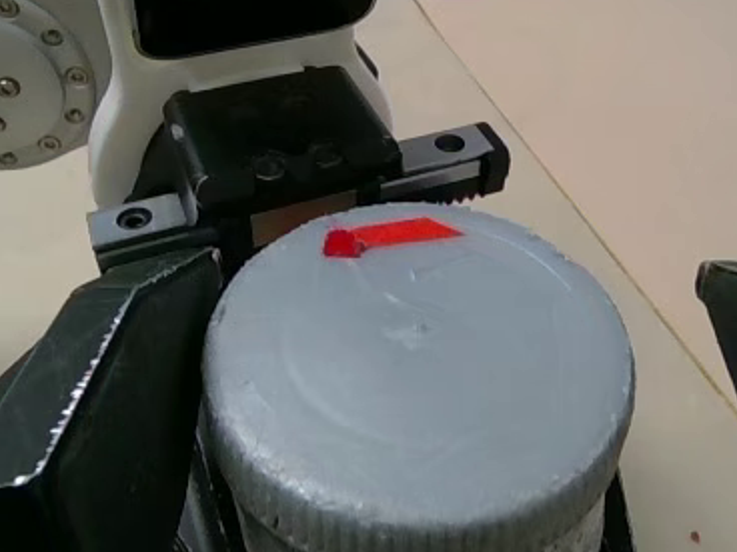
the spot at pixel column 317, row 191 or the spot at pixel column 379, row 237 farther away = the spot at pixel column 317, row 191
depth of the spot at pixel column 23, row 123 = 20.0 centimetres
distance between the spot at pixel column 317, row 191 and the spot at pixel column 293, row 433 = 6.2 centimetres
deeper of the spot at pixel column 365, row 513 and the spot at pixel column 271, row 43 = the spot at pixel column 271, row 43
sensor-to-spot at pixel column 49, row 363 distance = 6.8 centimetres
